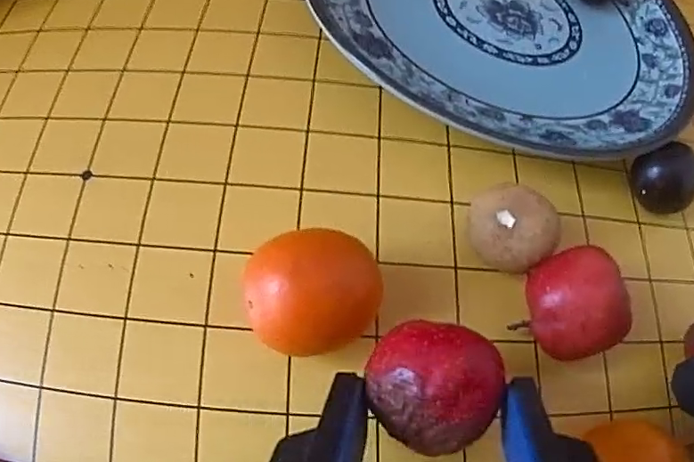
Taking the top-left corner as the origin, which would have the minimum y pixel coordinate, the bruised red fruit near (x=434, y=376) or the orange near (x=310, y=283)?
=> The orange
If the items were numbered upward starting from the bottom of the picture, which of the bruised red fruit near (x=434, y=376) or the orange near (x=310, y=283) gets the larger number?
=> The orange
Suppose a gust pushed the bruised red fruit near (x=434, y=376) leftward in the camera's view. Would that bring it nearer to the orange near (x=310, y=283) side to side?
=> Yes
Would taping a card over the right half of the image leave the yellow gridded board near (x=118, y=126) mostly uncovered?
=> Yes
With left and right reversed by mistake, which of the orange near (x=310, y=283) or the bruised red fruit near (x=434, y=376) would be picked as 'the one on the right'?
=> The orange
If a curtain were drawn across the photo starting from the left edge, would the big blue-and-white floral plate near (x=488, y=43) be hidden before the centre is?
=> No
